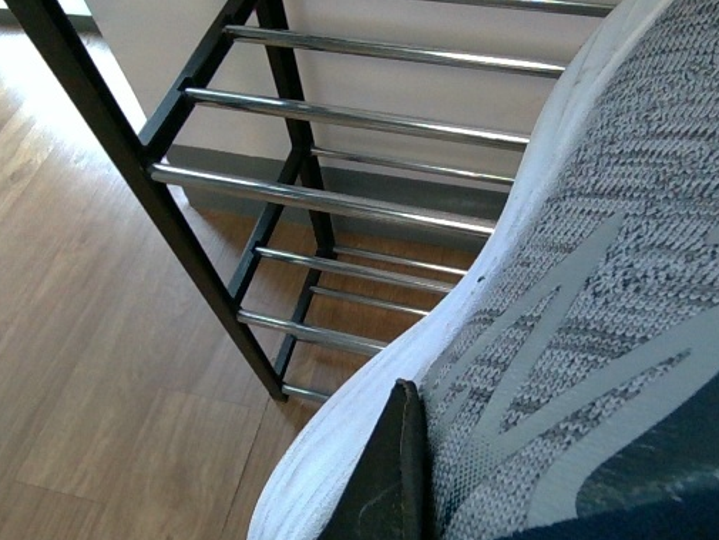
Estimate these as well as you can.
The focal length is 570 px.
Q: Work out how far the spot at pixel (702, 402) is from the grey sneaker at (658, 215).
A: Around 3.5 centimetres.
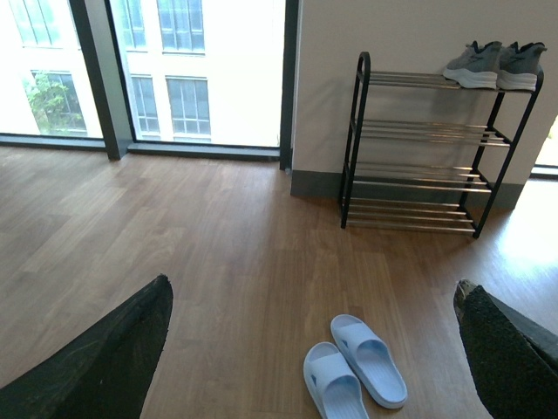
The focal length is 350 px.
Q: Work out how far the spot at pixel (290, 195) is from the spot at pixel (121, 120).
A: Around 99.4 centimetres.
